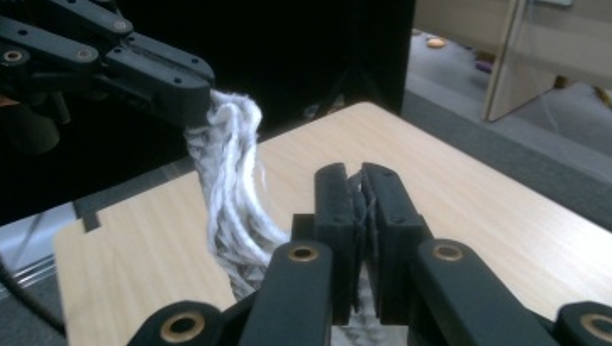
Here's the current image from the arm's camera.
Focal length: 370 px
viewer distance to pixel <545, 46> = 1.45 meters
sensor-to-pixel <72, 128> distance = 1.16 meters
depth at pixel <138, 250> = 0.50 meters
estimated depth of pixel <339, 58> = 1.54 meters
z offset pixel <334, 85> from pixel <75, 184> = 0.33 meters
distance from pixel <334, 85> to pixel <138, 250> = 1.26 meters
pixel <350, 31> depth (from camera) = 1.48 meters
